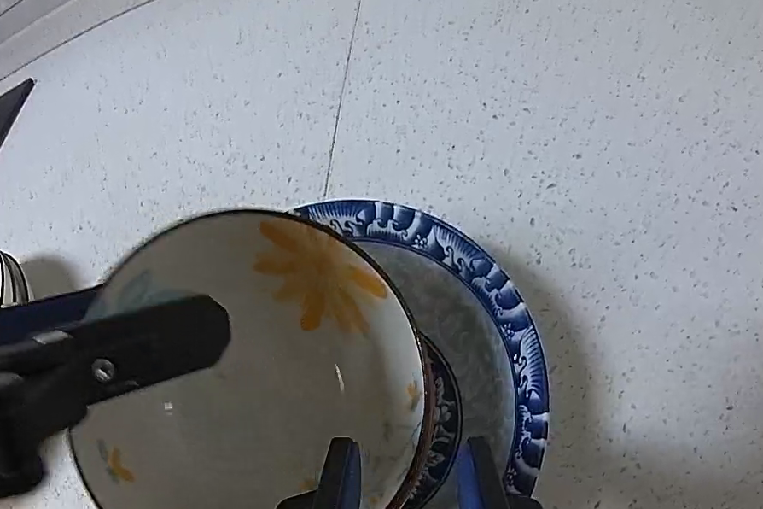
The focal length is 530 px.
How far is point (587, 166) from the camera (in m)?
0.230
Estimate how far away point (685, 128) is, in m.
0.225
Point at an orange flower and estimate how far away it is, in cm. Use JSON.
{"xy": [313, 264], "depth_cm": 15.8}
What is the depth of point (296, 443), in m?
0.160
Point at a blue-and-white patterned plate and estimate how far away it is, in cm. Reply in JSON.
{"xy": [489, 367], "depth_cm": 16.6}
